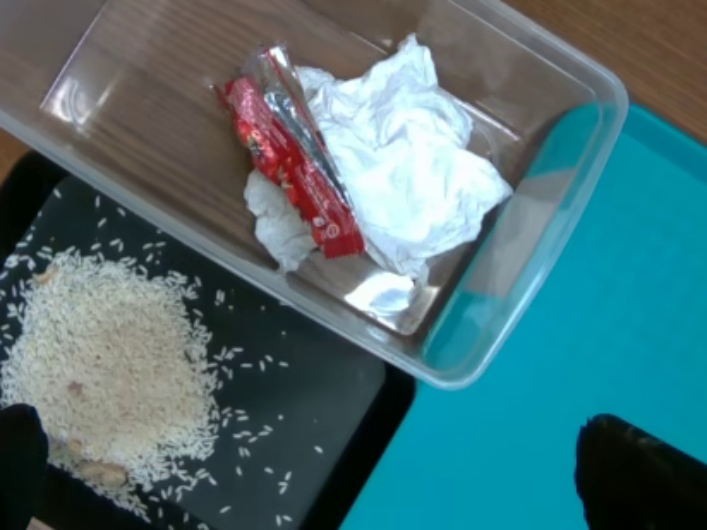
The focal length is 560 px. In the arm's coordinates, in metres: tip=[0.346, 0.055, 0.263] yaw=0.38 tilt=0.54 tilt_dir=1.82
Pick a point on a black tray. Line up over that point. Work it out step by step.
Black tray: pixel (340, 395)
Going straight down, the gripper lands at: (281, 324)
Error right in the picture ~ 0.039 m
Error up in the picture ~ -0.046 m
Picture right, in the arm's axes = (cos(yaw), sin(yaw)) = (cos(0.38), sin(0.38)) = (0.929, 0.371)
Picture up, in the arm's axes = (-sin(yaw), cos(yaw)) = (-0.371, 0.929)
Move = error right * picture right + error up * picture up = 0.039 * (0.929, 0.371) + (-0.046) * (-0.371, 0.929) = (0.053, -0.028) m
Goal = tip + move = (0.346, 0.055) + (0.053, -0.028) = (0.399, 0.027) m
Distance to move = sqrt(0.053**2 + (-0.028)**2) = 0.060 m
Lined up already (within 0.02 m)? 0.060 >= 0.02, so no
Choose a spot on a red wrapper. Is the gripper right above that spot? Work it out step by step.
Red wrapper: pixel (261, 98)
Going straight down, the gripper lands at: (281, 324)
Error right in the picture ~ -0.015 m
Error up in the picture ~ 0.133 m
Picture right, in the arm's axes = (cos(yaw), sin(yaw)) = (cos(0.38), sin(0.38)) = (0.929, 0.371)
Picture up, in the arm's axes = (-sin(yaw), cos(yaw)) = (-0.371, 0.929)
Move = error right * picture right + error up * picture up = -0.015 * (0.929, 0.371) + 0.133 * (-0.371, 0.929) = (-0.063, 0.118) m
Goal = tip + move = (0.346, 0.055) + (-0.063, 0.118) = (0.283, 0.173) m
Distance to move = sqrt((-0.063)**2 + 0.118**2) = 0.134 m
Lined up (within 0.02 m)? 0.134 >= 0.02, so no
